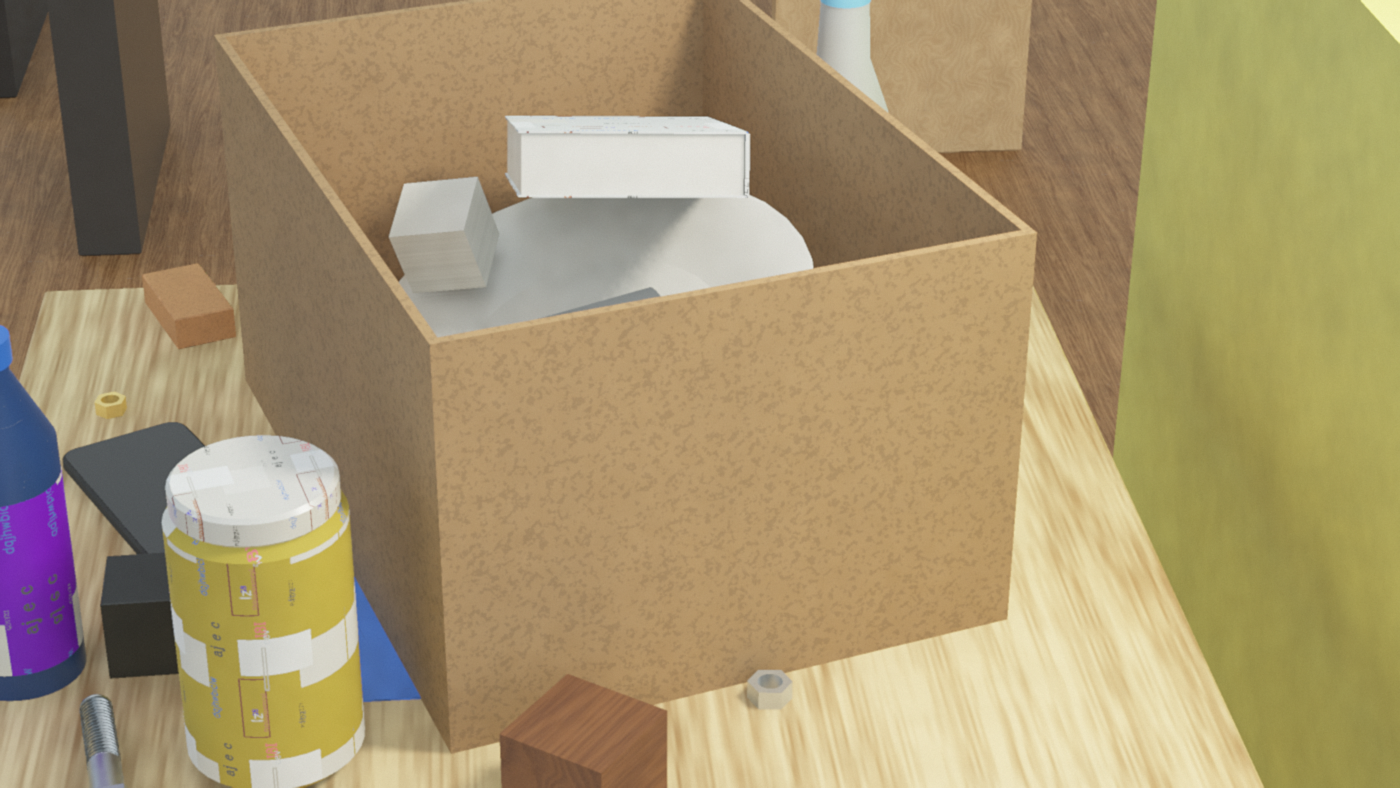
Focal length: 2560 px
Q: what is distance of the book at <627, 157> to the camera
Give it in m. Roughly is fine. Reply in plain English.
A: Relative to the camera, the book at <627, 157> sits at a depth of 1.3 metres.
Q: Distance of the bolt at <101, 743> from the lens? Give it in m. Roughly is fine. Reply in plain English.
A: The distance from the camera to the bolt at <101, 743> is 1.2 metres.
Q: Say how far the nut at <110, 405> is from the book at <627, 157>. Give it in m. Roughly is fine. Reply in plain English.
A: The estimated distance from the book at <627, 157> to the nut at <110, 405> is 0.4 metres.
